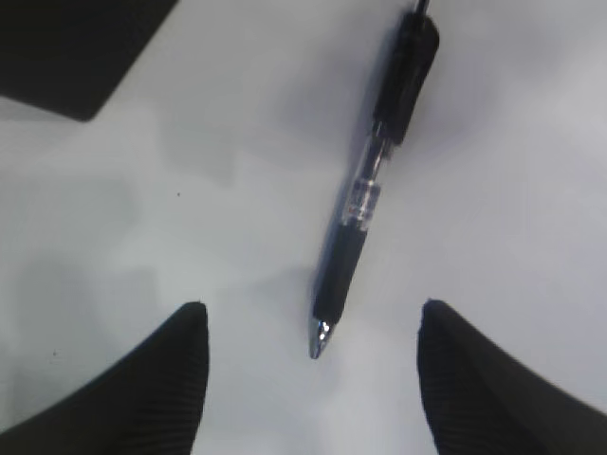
Query: Please report the left/right offset of the pen at (415, 43) from the gripper.
A. 3.9 cm to the left B. 3.9 cm to the right
Result: B
Query: How far is the pen at (415, 43) from the tool's pointing line, up or down, in the wrist camera image?
A. 6.9 cm up B. 6.9 cm down
Result: A
Query: Determine the axial distance between the fingertips and the pen at (415, 43).
A. 23.7 cm B. 39.8 cm C. 14.1 cm D. 8.4 cm
Result: D
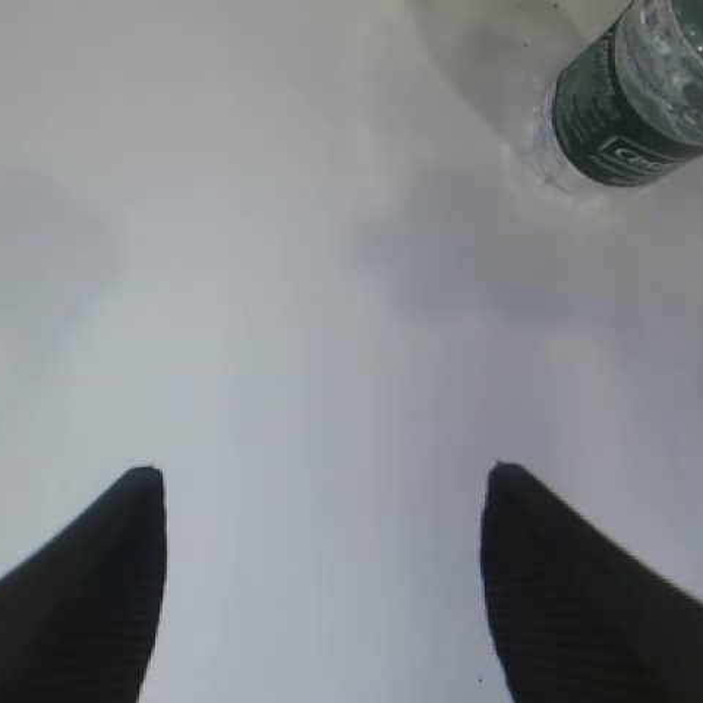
Query: Please report the left/right offset of the bottle at (677, 81) from the gripper.
A. 11.1 cm to the left B. 11.1 cm to the right
Result: B
Query: How far is the bottle at (677, 81) from the tool's pointing line, up or down, in the wrist camera image?
A. 6.3 cm up B. 6.3 cm down
Result: A
Query: Determine the axial distance between the fingertips and the bottle at (677, 81).
A. 29.0 cm B. 13.9 cm C. 60.4 cm
Result: B
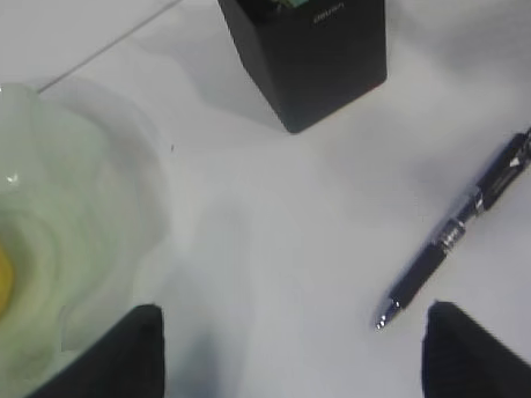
Query: Please report the left/right offset of the pen at (510, 163) from the gripper.
A. 12.5 cm to the left B. 12.5 cm to the right
Result: B
Query: Determine the axial distance between the fingertips and the pen at (510, 163).
A. 20.7 cm B. 29.9 cm C. 14.3 cm D. 9.9 cm
Result: A
